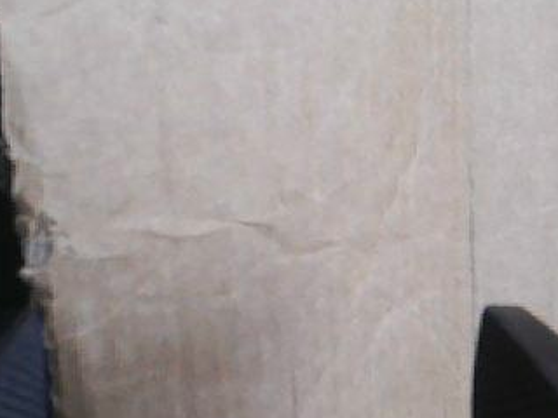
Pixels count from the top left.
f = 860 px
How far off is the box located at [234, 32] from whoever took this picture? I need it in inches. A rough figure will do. 5 in.
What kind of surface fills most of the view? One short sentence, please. A worn, pale greyish-beige surface that looks like cardboard fills most of the view.
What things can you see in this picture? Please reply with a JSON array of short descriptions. ["pale cardboard-like surface", "black gripper finger or jaw", "dark blue material"]
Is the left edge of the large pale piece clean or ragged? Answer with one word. Ragged
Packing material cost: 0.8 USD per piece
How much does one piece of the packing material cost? 0.8 USD
